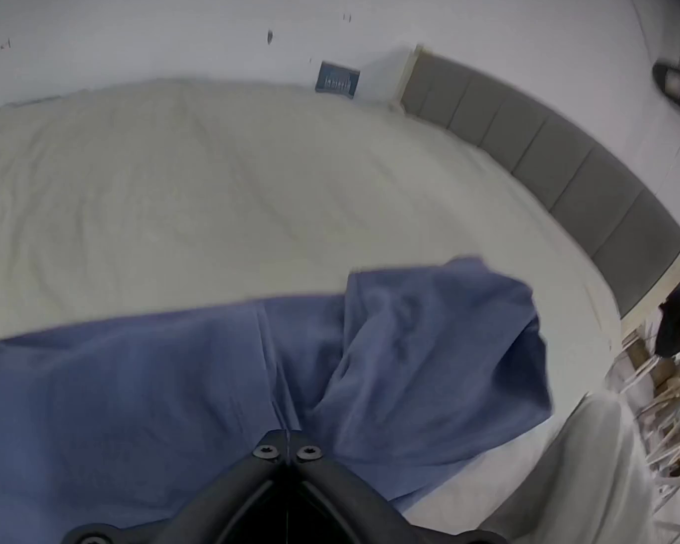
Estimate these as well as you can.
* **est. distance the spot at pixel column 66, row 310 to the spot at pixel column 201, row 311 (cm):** 10
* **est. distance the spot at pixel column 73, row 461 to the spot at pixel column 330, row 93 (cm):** 118
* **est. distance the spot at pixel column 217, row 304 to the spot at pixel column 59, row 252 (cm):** 14
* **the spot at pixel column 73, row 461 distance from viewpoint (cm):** 7
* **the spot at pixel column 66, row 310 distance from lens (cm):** 12
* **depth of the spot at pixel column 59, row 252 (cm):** 15
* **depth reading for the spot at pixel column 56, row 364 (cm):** 9
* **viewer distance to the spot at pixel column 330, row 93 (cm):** 96
